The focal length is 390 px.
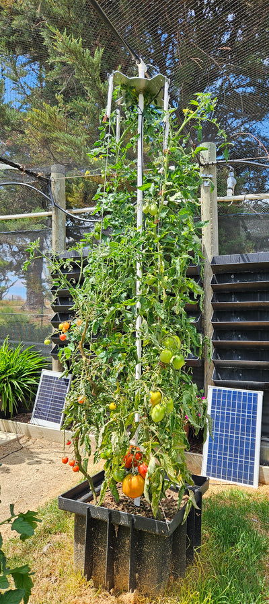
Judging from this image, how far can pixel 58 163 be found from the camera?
4887mm

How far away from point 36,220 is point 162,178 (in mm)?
4990

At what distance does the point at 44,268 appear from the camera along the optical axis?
505cm

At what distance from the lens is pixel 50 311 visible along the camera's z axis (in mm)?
4977

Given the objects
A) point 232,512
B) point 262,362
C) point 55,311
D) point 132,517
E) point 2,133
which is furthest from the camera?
point 2,133

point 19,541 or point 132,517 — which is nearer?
point 132,517

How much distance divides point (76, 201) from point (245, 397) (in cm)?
377

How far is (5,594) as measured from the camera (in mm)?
885

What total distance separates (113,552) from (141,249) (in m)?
1.27

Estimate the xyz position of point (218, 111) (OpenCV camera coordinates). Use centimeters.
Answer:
(77, -176, 364)

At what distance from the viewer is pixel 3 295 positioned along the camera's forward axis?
5461mm

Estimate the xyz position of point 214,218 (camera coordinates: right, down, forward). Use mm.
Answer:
(713, -743, 3504)

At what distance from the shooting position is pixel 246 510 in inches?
88.7

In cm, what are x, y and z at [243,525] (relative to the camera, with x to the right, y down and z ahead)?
(56, 115, 203)

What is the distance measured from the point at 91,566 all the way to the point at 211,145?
3.24m

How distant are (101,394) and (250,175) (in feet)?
12.8

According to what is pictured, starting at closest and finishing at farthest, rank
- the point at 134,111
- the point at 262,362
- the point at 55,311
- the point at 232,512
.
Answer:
the point at 134,111, the point at 232,512, the point at 262,362, the point at 55,311

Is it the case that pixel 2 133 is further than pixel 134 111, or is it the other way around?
pixel 2 133

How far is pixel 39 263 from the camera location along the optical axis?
5.07m

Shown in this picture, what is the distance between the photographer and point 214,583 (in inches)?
62.8

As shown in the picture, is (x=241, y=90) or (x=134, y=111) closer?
(x=134, y=111)

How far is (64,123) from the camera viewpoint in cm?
494

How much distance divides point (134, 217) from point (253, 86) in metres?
2.05
